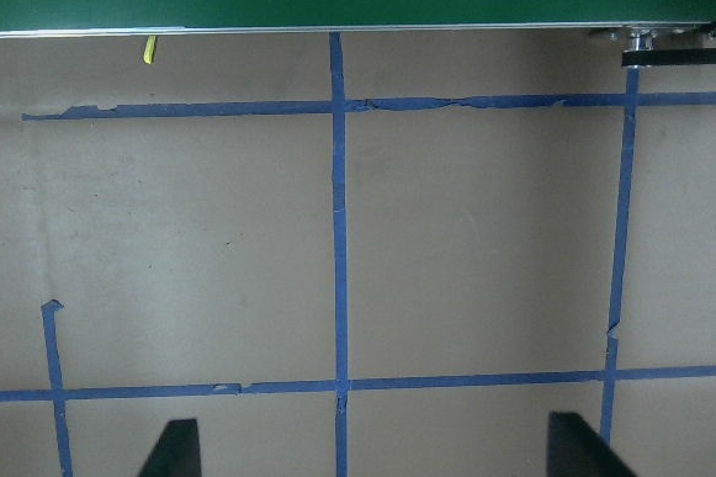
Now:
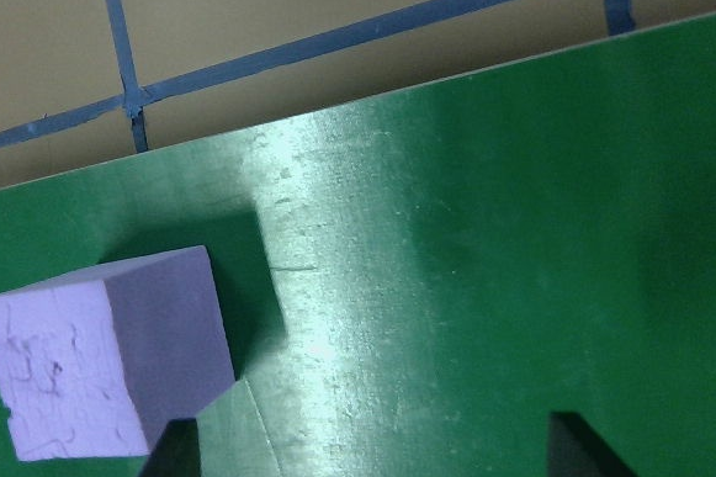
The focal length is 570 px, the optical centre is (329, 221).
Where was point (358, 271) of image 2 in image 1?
out of view
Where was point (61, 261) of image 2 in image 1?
out of view
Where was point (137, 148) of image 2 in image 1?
out of view
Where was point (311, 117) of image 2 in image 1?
out of view
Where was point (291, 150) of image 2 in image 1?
out of view
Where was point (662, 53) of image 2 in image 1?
out of view
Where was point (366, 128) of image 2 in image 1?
out of view
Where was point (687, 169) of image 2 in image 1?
out of view
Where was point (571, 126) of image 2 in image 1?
out of view
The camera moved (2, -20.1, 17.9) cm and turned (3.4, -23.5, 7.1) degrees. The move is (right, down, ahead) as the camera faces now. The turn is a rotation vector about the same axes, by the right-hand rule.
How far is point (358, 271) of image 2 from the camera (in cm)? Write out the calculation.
Match in image 1: out of view, so can't triangulate
Depth by eye ≈ 21.3 cm
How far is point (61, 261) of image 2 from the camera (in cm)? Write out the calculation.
Match in image 1: out of view, so can't triangulate
Depth by eye ≈ 26.1 cm
